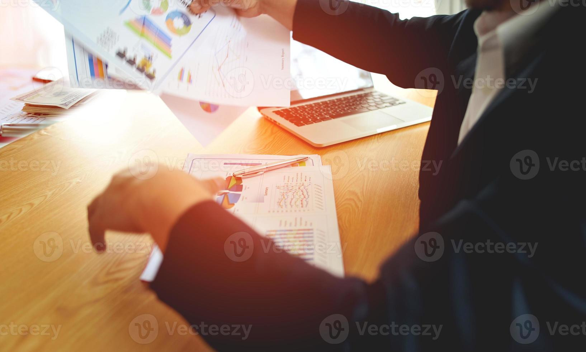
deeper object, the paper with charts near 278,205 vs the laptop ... the laptop
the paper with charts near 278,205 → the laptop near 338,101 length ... 38.8 cm
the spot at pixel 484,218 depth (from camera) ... 42.4 cm
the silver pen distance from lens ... 72.2 cm
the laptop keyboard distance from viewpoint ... 93.8 cm
